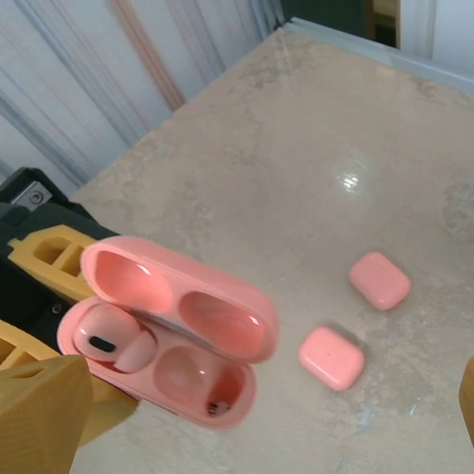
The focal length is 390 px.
<question>my fingertips and the case at x=161, y=360: how far apart?</question>
<answer>0.036 metres</answer>
